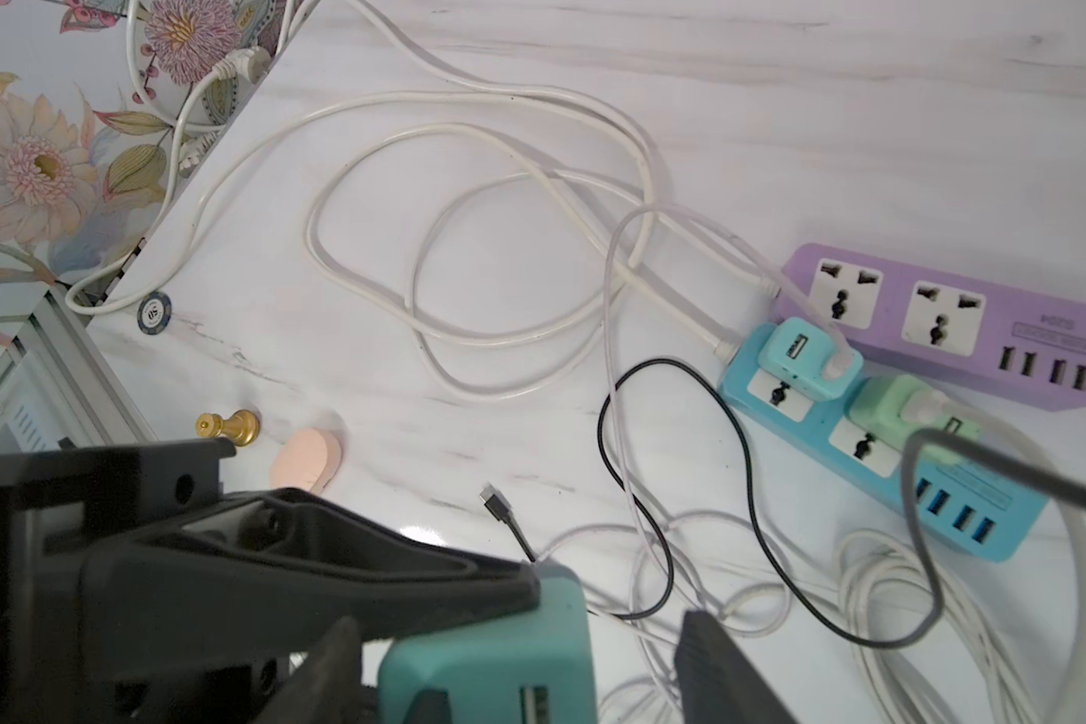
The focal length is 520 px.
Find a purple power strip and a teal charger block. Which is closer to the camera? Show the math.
Purple power strip: pixel (1032, 348), depth ~ 27.2 cm
Teal charger block: pixel (510, 671), depth ~ 9.4 cm
Comparison: 9.4 < 27.2
Closer to the camera: teal charger block
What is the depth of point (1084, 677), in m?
0.268
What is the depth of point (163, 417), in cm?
47.9
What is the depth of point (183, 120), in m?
0.535
